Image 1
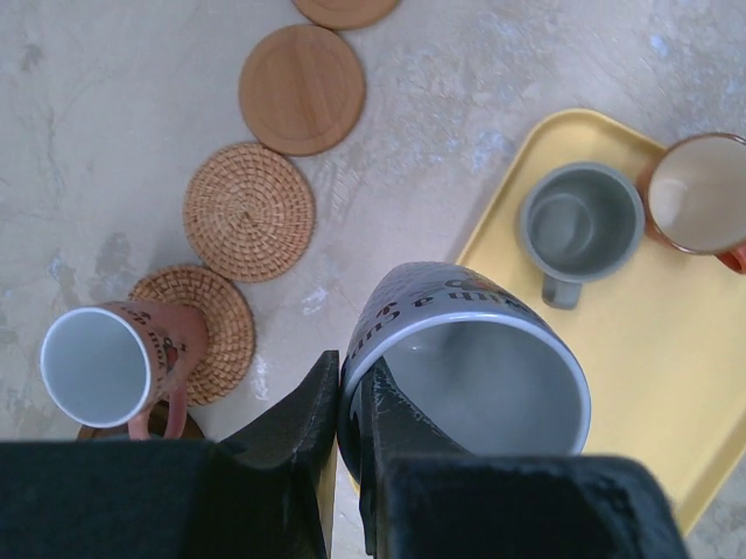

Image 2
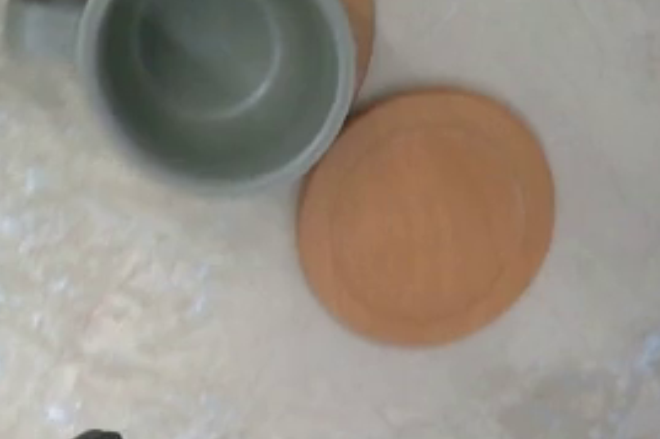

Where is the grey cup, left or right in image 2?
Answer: Left
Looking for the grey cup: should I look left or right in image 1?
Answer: Right
